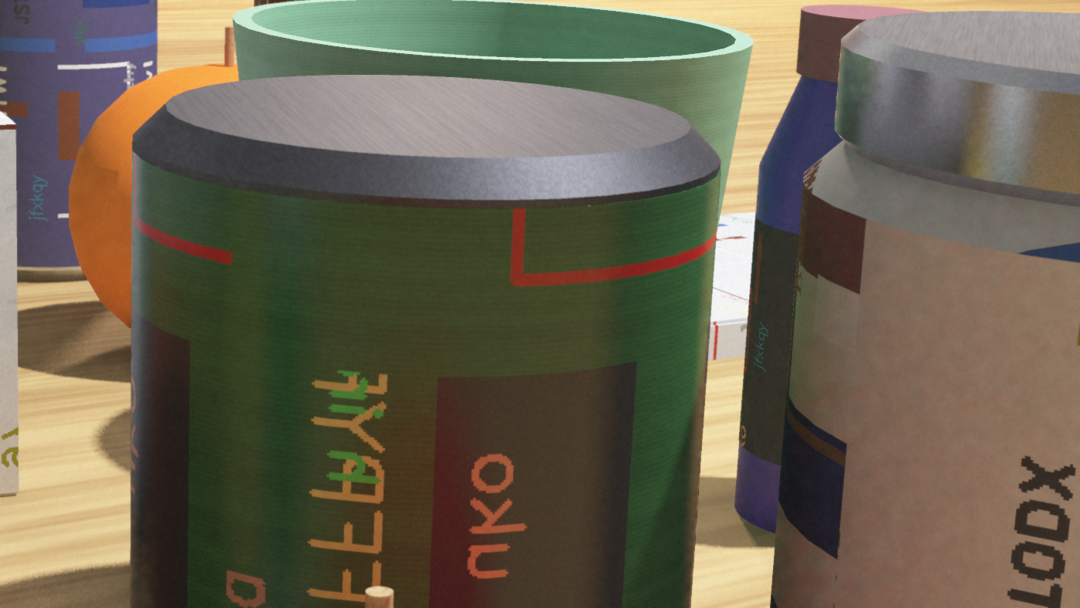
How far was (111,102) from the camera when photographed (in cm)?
63.7

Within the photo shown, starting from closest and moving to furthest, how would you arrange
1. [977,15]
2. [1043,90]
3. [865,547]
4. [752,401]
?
[1043,90]
[865,547]
[977,15]
[752,401]

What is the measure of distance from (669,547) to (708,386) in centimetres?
29.7

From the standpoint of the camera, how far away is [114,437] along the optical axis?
1.638ft

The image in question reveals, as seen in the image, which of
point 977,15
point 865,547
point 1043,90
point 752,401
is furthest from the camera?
point 752,401

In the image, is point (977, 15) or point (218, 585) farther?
point (977, 15)

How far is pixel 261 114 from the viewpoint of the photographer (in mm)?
267

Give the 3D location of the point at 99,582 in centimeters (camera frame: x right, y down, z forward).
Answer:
(-8.3, 5.3, 41.2)

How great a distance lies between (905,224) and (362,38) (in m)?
0.168

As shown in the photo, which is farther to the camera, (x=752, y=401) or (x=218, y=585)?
(x=752, y=401)

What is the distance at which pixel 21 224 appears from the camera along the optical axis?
0.635 metres

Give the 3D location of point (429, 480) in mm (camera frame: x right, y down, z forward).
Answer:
(-13, 20, 248)

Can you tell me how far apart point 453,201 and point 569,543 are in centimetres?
4.4

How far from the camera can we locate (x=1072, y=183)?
243 millimetres

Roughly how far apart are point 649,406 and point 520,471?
1.9cm

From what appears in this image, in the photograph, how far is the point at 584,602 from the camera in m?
0.259

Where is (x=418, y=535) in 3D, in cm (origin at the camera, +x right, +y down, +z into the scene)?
(-1.4, 2.7, 25.0)

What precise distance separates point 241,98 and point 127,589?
158mm

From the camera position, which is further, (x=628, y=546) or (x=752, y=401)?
(x=752, y=401)

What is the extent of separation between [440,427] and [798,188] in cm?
20.7

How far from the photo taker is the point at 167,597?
266 millimetres

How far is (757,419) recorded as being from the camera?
457 millimetres

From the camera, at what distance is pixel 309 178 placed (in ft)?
0.798
